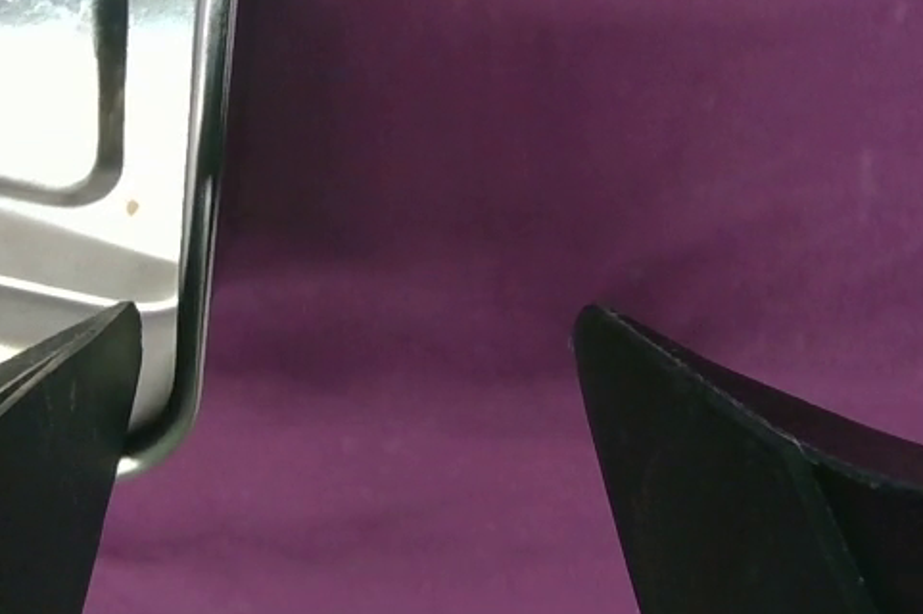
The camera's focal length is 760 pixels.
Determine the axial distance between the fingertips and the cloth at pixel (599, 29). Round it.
3 centimeters
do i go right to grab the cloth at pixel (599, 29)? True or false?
true
